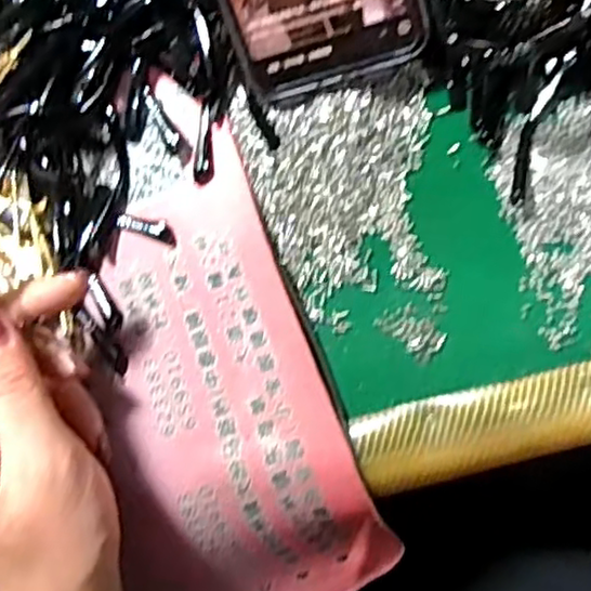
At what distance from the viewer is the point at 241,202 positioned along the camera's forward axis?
31.0 centimetres

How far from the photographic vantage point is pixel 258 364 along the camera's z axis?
0.314 m

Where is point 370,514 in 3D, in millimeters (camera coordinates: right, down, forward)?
(32, 90, 323)

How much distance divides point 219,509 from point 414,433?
8.7 centimetres

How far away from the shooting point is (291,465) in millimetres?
310

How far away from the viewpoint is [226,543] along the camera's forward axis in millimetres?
327

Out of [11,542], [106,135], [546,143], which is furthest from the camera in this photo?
[106,135]

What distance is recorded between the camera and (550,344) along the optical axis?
0.981 feet

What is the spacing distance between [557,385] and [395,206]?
0.096 m

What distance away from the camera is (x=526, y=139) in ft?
0.973

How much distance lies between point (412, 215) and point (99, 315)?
144 millimetres

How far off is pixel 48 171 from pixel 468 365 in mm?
200

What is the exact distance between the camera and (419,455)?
308mm

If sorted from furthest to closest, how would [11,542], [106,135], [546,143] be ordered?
[106,135] > [546,143] > [11,542]

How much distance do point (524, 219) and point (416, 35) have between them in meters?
0.087

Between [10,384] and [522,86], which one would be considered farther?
[522,86]

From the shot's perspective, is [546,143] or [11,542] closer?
[11,542]

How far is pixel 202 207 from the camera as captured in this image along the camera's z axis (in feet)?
1.041

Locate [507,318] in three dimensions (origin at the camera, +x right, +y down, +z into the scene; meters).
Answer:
(0.086, 0.008, 0.301)

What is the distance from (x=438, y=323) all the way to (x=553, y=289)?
0.157ft

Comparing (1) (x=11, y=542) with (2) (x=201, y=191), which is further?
(2) (x=201, y=191)

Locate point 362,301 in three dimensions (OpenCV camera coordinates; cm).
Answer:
(2.8, 0.1, 31.1)

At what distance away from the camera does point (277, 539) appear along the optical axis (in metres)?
0.328
